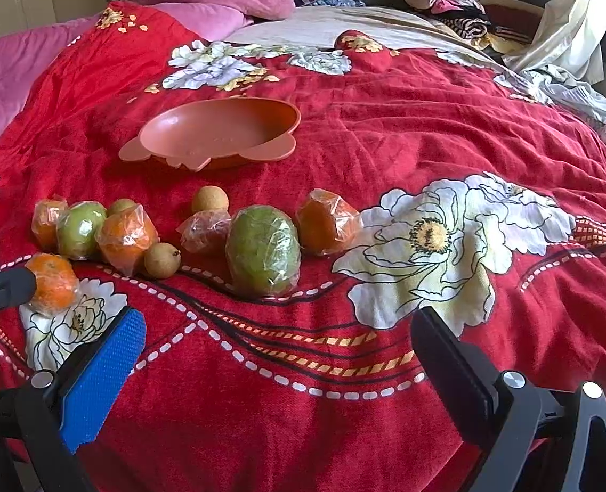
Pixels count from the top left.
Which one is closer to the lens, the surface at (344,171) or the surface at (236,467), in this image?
The surface at (236,467)

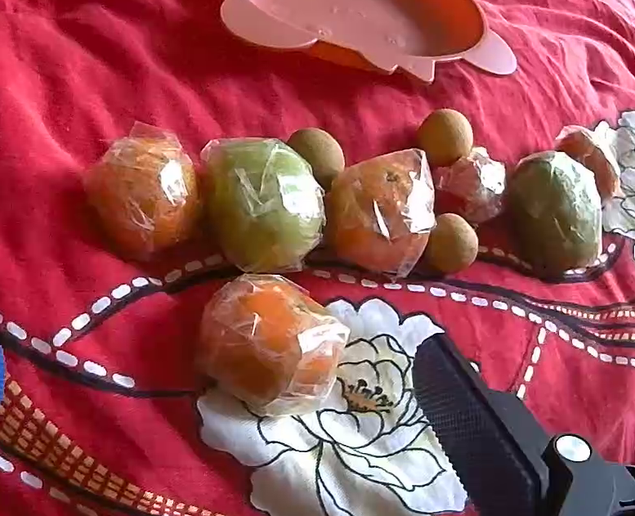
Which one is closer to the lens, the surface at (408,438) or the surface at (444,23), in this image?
The surface at (408,438)

